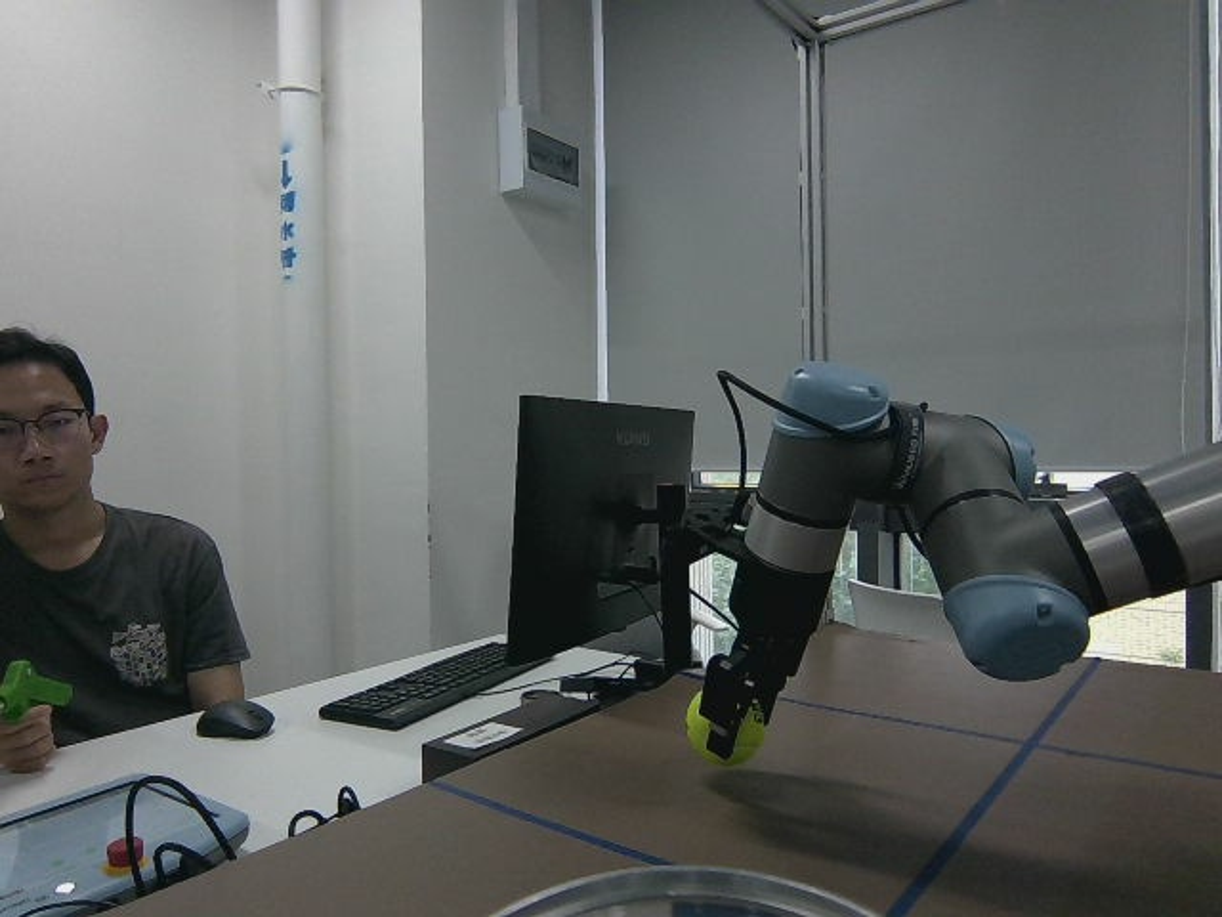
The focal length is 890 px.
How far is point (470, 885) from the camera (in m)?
0.582
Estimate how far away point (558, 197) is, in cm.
274.3
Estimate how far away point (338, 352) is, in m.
2.555
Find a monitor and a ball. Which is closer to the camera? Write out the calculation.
Monitor: at (596, 459), depth ≈ 117.2 cm
Ball: at (753, 726), depth ≈ 73.0 cm
Depths: 73.0 < 117.2
Closer to the camera: ball
